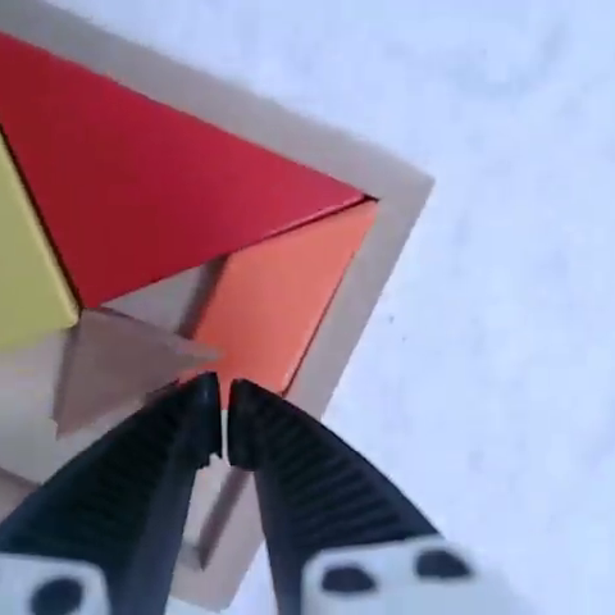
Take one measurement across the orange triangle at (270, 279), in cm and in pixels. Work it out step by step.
Actual span ~ 2.7 cm
Edges: (227, 257), (326, 308)
Span in the image = sqrt((326 - 227)**2 + (308 - 257)**2) = 111 px
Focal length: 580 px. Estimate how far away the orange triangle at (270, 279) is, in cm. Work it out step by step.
Depth = focal length * actual span / span in the image = 580 * 2.7 / 111 = 14.1 cm
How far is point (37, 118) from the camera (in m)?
0.13
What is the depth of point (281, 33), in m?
0.14
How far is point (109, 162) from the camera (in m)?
0.14
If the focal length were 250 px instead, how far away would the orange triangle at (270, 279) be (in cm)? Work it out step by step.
Depth = focal length * actual span / span in the image = 250 * 2.7 / 111 = 6.1 cm
